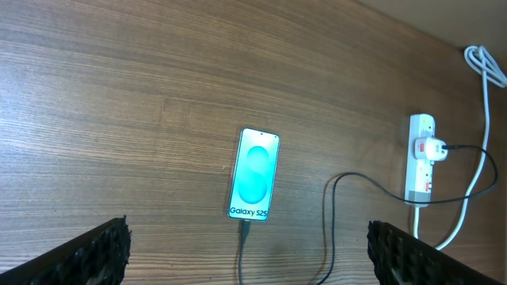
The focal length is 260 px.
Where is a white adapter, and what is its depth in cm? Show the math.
Location: (426, 151)
Endpoints: (424, 201), (430, 115)
Span in pixels = sqrt((430 - 424)^2 + (201 - 115)^2) = 86 px
Real span: about 19.1 cm
Distance from the camera = focal length * real span / span in pixels = 260 * 19.1 / 86 = 57.7 cm
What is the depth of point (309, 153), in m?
0.474
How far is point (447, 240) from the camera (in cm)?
61.2
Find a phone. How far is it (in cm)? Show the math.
Location: (259, 142)
Endpoints: (247, 219), (260, 130)
Span in pixels = sqrt((260 - 247)^2 + (219 - 130)^2) = 90 px
Real span: about 14.5 cm
Distance from the camera = focal length * real span / span in pixels = 260 * 14.5 / 90 = 41.9 cm
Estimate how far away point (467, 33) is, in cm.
61.9
